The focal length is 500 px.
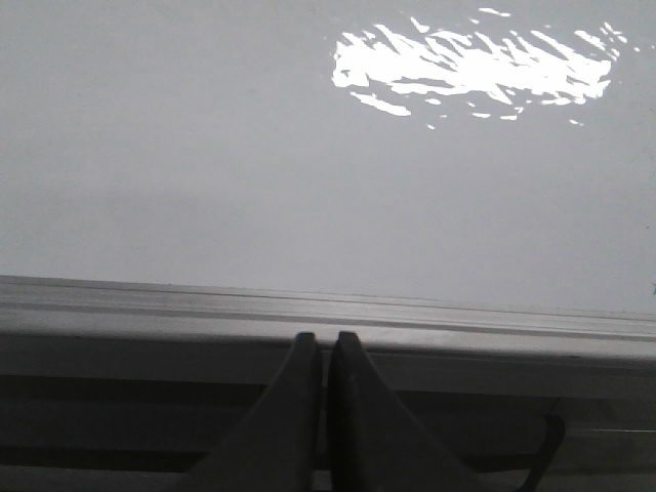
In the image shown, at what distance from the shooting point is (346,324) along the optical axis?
0.599 ft

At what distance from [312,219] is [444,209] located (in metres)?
0.054

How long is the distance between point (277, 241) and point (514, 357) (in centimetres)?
9.8

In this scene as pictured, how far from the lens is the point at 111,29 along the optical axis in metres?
0.195

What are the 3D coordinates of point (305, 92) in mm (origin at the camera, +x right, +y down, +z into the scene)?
(-9, -53, 203)

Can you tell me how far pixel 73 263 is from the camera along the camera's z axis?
0.600 ft

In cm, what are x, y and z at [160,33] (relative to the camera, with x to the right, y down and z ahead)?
(-6.5, -7.5, 19.8)

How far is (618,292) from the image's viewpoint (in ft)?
0.680

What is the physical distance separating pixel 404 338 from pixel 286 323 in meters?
0.042

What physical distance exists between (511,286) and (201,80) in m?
0.147

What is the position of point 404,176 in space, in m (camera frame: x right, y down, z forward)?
(0.031, -0.020, 0.204)

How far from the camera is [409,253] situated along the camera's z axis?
0.199 m

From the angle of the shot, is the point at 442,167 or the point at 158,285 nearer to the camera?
the point at 158,285

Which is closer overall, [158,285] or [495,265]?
[158,285]

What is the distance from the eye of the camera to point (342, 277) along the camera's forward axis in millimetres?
195

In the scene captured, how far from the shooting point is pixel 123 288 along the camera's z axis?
0.178 metres

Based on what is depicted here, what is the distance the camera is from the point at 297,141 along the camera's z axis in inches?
7.86

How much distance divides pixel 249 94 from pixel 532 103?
0.387 feet

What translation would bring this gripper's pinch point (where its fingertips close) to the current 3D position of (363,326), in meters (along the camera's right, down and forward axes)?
(0.013, 0.003, 0.065)

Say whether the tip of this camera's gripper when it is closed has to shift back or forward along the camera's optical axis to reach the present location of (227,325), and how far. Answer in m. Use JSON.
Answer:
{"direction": "forward", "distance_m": 0.055}

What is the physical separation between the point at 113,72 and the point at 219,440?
0.148m

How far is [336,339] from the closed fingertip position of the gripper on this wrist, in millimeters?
13

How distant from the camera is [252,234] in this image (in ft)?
0.633

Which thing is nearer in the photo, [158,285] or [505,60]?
[158,285]

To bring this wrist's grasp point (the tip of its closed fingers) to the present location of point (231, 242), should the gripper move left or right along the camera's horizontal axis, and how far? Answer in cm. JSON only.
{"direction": "left", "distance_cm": 3.7}
